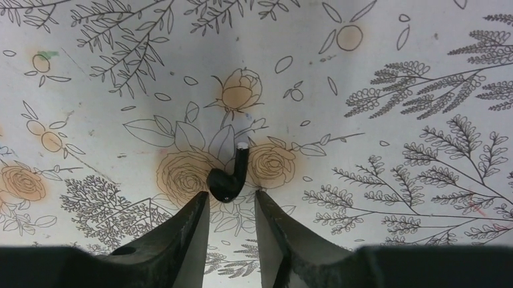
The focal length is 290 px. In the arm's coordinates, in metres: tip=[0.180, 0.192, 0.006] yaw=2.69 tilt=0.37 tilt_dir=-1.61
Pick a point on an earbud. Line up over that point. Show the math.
Earbud: at (225, 184)
Going straight down, the gripper lands at: (232, 198)
Offset right in the image: about -0.003 m
Offset up in the image: about 0.008 m
Image right, in the arm's axes = (cos(yaw), sin(yaw)) = (cos(2.69), sin(2.69)) = (-0.900, 0.436)
Image up, in the arm's axes = (-sin(yaw), cos(yaw)) = (-0.436, -0.900)
Move = offset right * image right + offset up * image up = -0.003 * (-0.900, 0.436) + 0.008 * (-0.436, -0.900) = (-0.001, -0.009) m
Goal = tip + move = (0.180, 0.192) + (-0.001, -0.009) = (0.179, 0.183) m
Distance to move = sqrt((-0.001)^2 + (-0.009)^2) = 0.009 m
Lined up already (within 0.02 m)? 0.009 < 0.02, so yes
